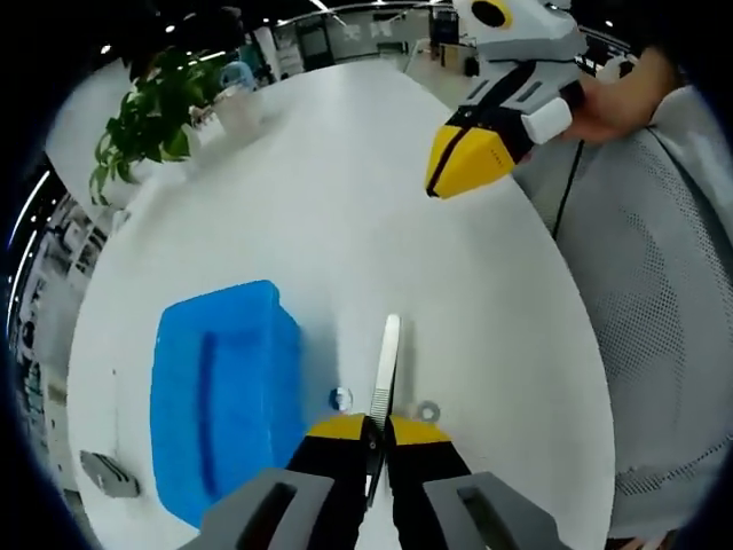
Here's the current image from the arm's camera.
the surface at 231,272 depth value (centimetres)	21.4
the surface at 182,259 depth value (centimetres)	24.0
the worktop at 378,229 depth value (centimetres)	21.2
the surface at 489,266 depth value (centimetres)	18.3
